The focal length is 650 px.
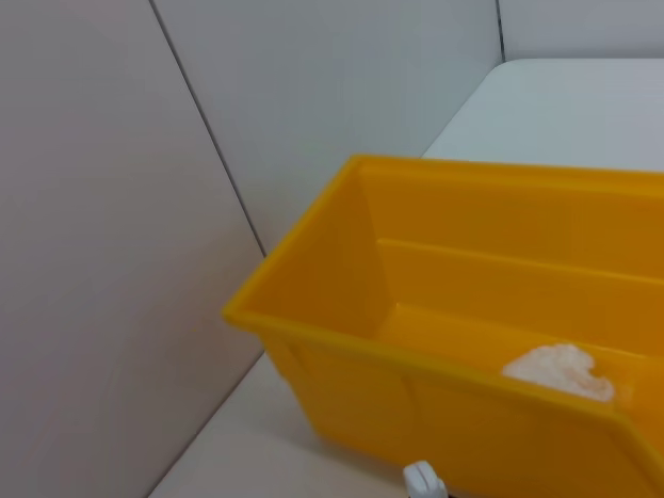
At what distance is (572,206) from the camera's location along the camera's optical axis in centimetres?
32.5

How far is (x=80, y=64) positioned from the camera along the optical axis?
31.1cm

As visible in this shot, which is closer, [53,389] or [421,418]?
[421,418]

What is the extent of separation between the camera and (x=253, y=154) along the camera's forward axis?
0.414 m

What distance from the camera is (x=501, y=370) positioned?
0.387 metres

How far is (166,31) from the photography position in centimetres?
34.7

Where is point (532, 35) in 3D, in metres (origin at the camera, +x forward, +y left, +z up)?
(0.653, -0.199, 0.212)

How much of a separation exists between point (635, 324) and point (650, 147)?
210 mm

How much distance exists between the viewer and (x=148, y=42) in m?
0.339

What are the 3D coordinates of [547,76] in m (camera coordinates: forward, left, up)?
(0.630, -0.206, 0.166)

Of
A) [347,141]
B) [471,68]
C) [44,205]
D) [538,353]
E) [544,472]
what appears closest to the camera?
[544,472]

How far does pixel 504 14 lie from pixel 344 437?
1.555 ft

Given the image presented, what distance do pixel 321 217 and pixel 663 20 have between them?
423 millimetres

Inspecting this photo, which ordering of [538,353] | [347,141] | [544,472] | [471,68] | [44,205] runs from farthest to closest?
1. [471,68]
2. [347,141]
3. [538,353]
4. [44,205]
5. [544,472]

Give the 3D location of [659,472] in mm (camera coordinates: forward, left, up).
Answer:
(227, -113, -77)

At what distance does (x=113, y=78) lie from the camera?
0.326 m

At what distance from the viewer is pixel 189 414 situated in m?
0.409

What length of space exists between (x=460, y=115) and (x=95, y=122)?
0.390m

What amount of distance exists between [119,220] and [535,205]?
0.710 feet

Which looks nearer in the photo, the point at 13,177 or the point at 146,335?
the point at 13,177

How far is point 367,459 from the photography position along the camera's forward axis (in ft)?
1.210

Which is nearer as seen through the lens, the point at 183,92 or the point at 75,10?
the point at 75,10

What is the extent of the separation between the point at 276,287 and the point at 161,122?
0.366 ft
